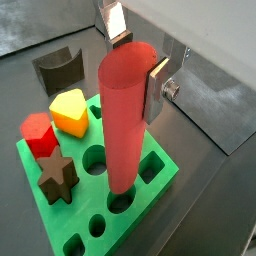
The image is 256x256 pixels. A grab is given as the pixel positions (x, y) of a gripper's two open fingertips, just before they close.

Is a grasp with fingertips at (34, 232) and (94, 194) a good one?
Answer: No

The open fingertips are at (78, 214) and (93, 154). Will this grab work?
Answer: No

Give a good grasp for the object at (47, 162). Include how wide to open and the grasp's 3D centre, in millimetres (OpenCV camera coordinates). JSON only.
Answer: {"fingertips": [[35, 196], [80, 163]], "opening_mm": 76, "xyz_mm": [-108, 62, 255]}

